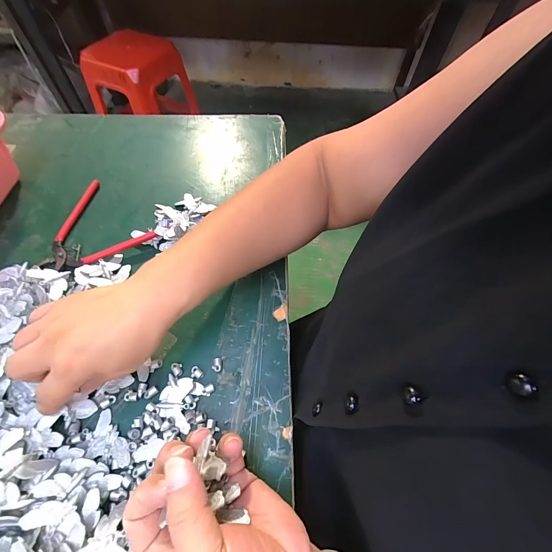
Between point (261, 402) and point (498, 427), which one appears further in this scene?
point (261, 402)

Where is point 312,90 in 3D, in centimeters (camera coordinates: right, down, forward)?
(24.9, -126.4, 198.9)

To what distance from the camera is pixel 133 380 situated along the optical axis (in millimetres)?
269

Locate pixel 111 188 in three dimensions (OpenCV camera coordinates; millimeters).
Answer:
(-223, -118, 396)

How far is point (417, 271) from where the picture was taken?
7.02 inches

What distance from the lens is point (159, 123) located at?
0.462 m

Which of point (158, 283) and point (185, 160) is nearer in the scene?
point (158, 283)

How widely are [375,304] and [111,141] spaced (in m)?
0.459

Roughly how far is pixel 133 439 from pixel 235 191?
307 mm

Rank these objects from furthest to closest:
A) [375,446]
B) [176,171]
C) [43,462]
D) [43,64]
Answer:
1. [43,64]
2. [176,171]
3. [43,462]
4. [375,446]

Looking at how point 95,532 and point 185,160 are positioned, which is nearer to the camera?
point 95,532

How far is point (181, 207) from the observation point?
1.231 feet

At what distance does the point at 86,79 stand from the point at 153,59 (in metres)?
0.266

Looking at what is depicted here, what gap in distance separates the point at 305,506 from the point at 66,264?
33.9 cm

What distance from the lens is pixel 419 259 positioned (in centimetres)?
17.9

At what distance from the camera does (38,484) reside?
0.716 ft

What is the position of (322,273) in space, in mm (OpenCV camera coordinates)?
(193, -12, 1207)

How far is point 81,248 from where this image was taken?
0.344m

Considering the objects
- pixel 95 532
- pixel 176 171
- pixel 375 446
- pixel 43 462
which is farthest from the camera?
pixel 176 171

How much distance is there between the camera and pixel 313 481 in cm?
24.3

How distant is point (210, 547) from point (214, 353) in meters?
0.160

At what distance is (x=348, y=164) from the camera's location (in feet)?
0.814

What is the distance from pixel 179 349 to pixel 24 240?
0.794ft
